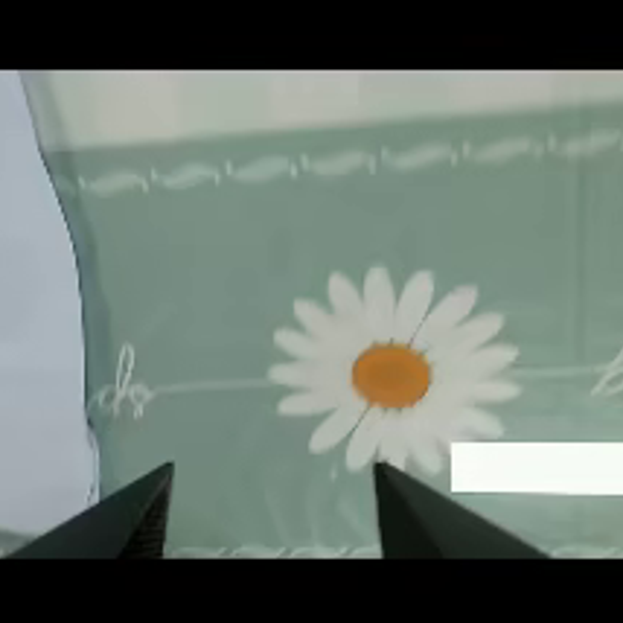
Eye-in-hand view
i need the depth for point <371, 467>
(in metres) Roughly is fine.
0.37 metres from the camera.
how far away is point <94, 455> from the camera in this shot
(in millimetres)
Maybe 384 millimetres.
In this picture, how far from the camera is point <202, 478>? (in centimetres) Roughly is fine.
The camera is 38 centimetres from point <202, 478>.
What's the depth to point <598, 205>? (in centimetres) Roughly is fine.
Maybe 32 centimetres.
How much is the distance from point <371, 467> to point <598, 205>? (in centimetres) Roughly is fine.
Straight line: 17 centimetres.
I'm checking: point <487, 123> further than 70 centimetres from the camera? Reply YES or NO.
NO.
